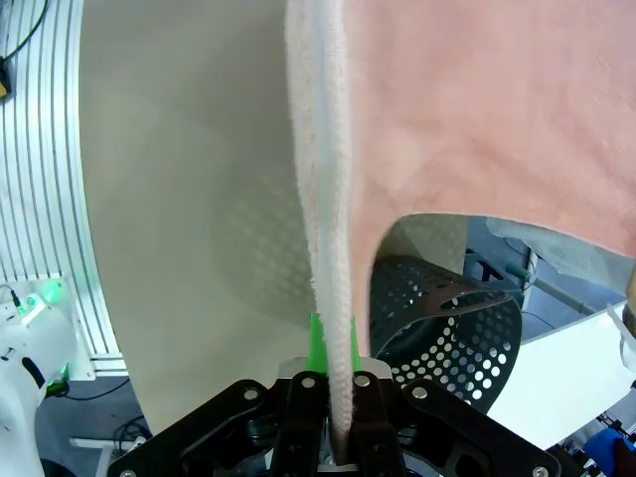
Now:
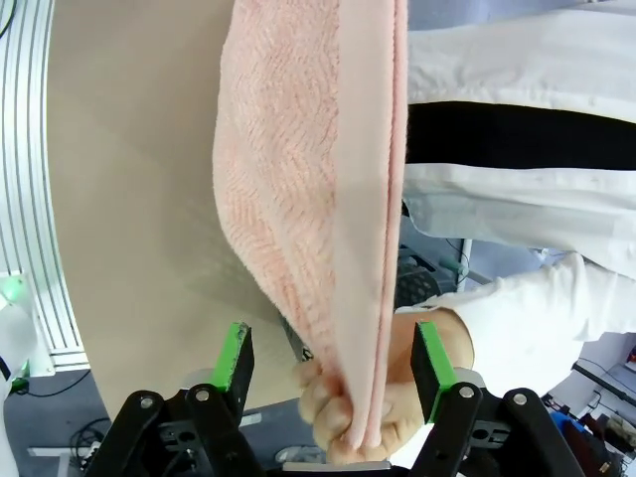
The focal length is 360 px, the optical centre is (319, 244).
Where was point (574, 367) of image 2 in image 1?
[633, 385]
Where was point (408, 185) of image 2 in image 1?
hidden
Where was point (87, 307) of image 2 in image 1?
[127, 318]
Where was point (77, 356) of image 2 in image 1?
[117, 362]
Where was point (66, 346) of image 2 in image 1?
[107, 351]
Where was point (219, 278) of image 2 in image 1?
[273, 292]
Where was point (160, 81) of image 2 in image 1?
[206, 73]
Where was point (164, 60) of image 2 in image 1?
[210, 49]
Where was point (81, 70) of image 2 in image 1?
[117, 62]
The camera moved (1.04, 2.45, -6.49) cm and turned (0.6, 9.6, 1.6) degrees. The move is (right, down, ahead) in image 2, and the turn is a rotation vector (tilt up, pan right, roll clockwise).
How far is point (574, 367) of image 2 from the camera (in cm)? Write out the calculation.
Same point in image 1: (633, 385)
Lens distortion: too large to triangulate
Depth by eye ≈ 138.4 cm
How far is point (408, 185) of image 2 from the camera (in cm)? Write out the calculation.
Same point in image 1: hidden, so can't triangulate
Depth by eye ≈ 65.2 cm
